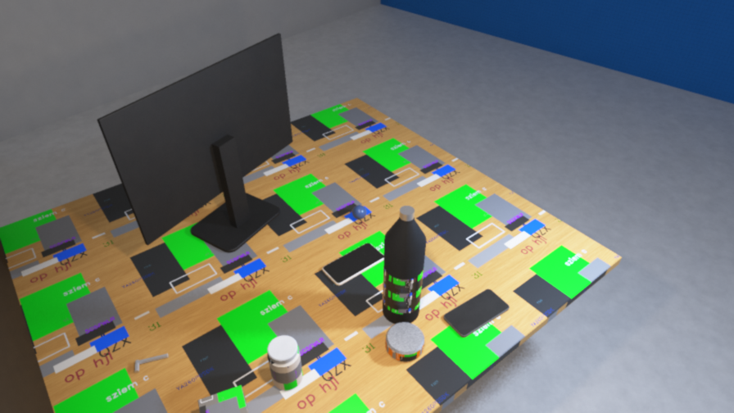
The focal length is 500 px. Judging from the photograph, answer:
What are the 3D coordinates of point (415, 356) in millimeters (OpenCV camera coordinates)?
(105, 325, 1074)

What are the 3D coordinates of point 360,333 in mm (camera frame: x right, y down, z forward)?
(-16, 291, 1137)

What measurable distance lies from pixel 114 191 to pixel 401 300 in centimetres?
101.0

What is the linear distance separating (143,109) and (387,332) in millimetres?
706

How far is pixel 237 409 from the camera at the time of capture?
37.08 inches

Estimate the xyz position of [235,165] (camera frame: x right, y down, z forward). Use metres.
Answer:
(-0.345, -0.109, 1.306)

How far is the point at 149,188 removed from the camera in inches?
44.27

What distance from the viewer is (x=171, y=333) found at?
114.0cm

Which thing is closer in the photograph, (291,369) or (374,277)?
(291,369)

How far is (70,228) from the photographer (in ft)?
4.655

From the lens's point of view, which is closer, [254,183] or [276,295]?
[276,295]

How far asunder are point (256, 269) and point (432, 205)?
55.2 centimetres

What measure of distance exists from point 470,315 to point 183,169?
0.766 m

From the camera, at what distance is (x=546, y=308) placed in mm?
1193

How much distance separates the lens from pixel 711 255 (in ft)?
7.656

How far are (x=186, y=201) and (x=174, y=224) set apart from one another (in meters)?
0.064

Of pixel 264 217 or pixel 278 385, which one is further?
pixel 264 217

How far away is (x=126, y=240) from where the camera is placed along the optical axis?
4.524 feet

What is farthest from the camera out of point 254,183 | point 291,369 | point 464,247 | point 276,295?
point 254,183

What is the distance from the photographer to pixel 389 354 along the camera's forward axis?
1.088 metres

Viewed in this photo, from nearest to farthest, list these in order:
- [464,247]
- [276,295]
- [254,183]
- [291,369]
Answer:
[291,369] < [276,295] < [464,247] < [254,183]

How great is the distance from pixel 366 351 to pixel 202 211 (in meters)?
0.689

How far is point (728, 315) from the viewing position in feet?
6.770
